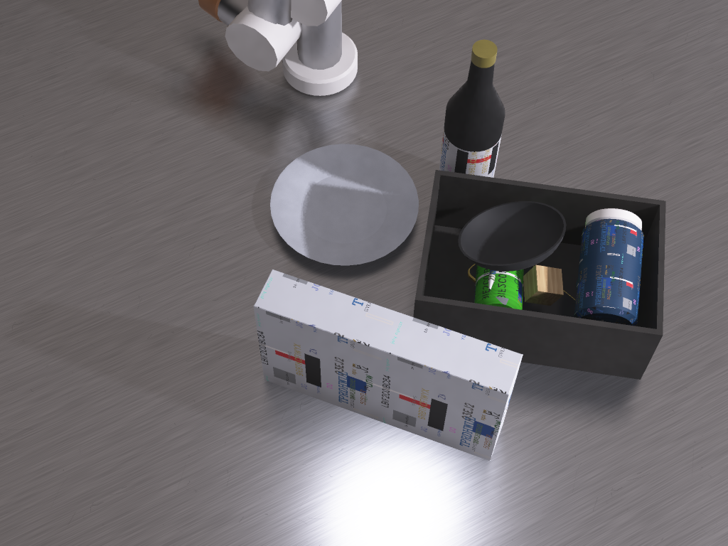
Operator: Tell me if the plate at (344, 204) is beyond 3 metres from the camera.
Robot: no
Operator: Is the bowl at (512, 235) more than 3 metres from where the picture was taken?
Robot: no
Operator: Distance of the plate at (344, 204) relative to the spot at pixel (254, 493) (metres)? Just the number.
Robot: 0.44
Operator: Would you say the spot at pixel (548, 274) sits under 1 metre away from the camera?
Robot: no
